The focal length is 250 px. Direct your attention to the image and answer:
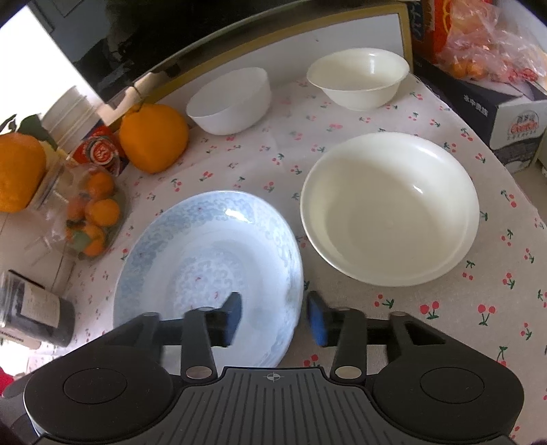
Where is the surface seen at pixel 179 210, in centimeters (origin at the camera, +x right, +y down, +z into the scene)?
(-8.7, -2.4, 22.2)

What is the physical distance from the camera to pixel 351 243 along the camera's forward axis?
0.184 m

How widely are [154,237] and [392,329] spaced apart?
21.5cm

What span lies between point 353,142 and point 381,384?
16.5 cm

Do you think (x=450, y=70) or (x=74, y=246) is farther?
(x=450, y=70)

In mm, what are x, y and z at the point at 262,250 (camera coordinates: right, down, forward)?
(-10, 10, 197)

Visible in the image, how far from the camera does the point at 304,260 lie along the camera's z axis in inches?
7.45

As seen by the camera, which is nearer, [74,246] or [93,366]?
[93,366]

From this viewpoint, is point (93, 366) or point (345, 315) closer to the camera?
point (93, 366)

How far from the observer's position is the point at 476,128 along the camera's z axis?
358mm

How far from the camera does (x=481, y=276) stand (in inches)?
5.24

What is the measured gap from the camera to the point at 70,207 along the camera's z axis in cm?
24.5

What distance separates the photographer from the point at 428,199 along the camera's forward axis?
0.532ft

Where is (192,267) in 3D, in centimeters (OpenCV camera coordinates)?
(-7.2, 2.7, 21.5)

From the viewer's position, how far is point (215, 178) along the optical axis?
271 mm

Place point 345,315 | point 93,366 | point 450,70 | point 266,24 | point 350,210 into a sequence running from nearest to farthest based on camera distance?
point 93,366
point 345,315
point 350,210
point 266,24
point 450,70

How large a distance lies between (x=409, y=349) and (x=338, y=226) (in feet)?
0.421

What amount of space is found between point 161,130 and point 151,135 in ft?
0.045

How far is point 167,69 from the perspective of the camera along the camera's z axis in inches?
11.79

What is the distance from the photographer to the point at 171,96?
32.2 cm

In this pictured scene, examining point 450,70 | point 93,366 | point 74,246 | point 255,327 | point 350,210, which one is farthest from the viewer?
point 450,70

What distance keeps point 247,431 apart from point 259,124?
12.23 inches

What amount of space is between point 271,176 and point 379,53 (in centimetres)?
20.9
